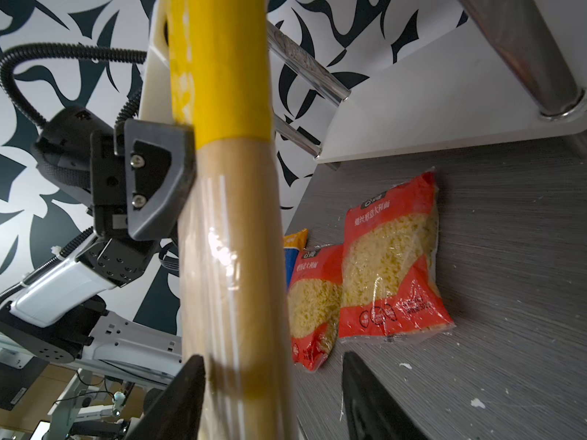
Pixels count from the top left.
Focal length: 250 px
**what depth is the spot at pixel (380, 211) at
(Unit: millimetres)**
387 mm or so.

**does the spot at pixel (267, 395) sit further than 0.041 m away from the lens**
Yes

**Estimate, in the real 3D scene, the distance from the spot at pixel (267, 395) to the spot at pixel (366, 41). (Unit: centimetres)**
approx 75.4 cm

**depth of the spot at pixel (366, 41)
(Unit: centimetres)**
About 63.7 cm from the camera.

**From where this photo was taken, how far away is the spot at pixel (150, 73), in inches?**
Looks like 5.6 in.

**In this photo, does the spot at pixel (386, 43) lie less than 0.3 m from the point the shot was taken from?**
No

